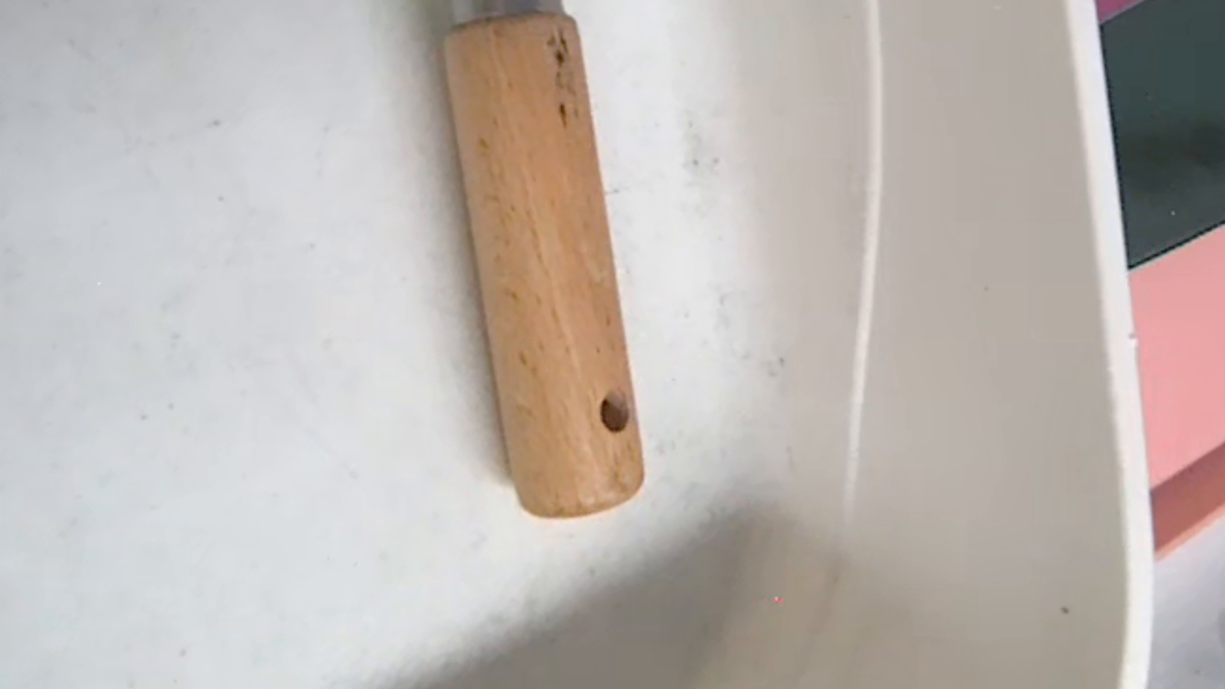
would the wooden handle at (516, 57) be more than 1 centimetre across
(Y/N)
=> Y
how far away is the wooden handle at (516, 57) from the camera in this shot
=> 21 centimetres
